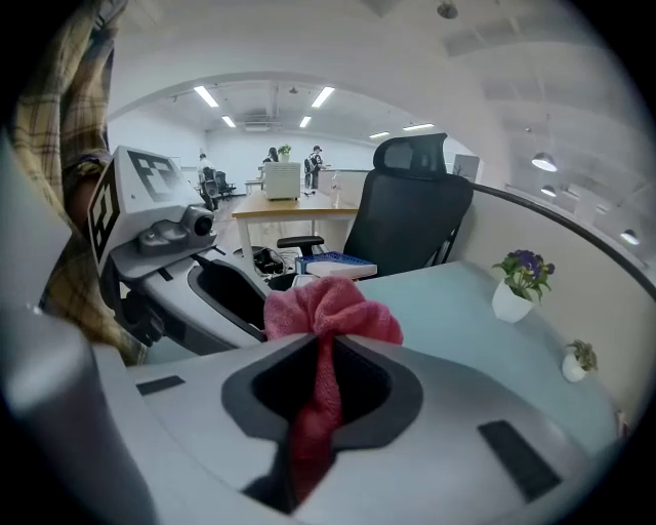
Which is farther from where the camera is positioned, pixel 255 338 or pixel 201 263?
pixel 201 263

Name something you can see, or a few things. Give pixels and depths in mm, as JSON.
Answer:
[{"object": "cloth", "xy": [328, 309], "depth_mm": 112}]

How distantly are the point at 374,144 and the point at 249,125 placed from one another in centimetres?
437.6

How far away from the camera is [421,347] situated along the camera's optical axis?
0.185 metres

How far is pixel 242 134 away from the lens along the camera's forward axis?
3.828 m

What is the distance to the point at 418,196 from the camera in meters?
0.475

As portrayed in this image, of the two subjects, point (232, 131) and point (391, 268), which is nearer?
point (391, 268)

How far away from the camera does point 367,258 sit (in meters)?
0.694

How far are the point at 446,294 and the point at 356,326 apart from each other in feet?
0.951

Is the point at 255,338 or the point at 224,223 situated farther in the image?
the point at 224,223

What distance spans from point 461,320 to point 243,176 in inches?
236.30

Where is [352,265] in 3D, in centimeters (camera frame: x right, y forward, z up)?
(9.6, 65.0, -3.0)

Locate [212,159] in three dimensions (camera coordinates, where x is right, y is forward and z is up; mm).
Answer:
(-3903, 3873, 3300)

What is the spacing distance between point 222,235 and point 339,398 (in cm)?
331.4

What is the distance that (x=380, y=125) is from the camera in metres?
3.965

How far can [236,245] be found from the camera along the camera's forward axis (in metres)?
2.320

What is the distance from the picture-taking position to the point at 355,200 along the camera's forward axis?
41.51 inches

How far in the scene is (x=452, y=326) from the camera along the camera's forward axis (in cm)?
21.0
